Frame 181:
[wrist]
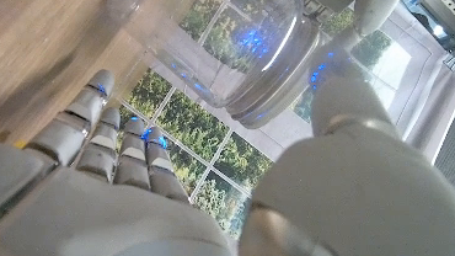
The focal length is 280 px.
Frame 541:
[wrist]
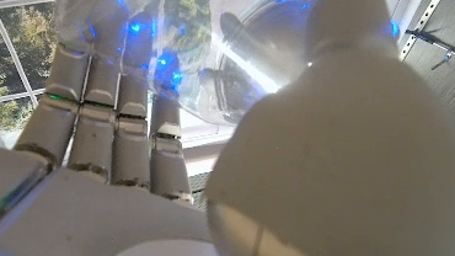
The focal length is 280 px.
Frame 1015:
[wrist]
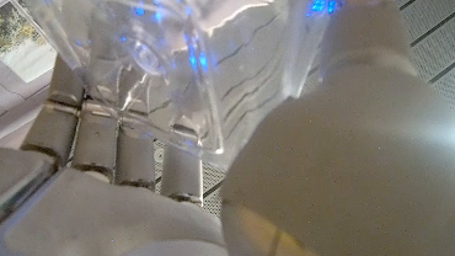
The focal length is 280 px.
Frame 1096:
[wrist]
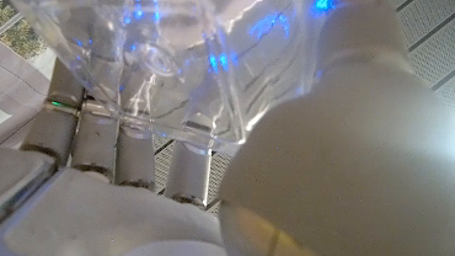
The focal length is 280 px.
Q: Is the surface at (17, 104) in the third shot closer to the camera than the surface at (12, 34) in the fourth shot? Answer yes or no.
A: no
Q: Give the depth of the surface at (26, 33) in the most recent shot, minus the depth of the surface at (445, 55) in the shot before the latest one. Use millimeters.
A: -999 mm
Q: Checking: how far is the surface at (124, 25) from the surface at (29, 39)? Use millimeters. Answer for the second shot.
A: 579 mm
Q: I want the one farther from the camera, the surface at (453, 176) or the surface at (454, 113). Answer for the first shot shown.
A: the surface at (453, 176)
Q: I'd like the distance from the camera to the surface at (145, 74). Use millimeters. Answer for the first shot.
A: 720 mm
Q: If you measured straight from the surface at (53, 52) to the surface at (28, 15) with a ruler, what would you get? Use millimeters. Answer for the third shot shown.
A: 110 mm
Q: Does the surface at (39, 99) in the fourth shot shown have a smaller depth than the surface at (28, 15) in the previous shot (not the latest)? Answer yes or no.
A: no
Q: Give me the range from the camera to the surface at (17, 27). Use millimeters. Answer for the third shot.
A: 537 mm
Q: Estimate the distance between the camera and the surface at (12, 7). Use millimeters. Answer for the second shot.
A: 477 mm
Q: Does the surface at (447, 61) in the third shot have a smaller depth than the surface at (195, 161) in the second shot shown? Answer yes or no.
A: no
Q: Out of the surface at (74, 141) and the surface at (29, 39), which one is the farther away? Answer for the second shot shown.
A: the surface at (29, 39)
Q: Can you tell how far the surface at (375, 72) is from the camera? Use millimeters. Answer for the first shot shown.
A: 983 mm
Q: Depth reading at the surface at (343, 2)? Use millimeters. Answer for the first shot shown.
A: 369 mm
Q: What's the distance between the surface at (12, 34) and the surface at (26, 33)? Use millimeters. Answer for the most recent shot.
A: 27 mm
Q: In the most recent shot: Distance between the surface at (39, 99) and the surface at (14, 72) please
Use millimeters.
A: 111 mm
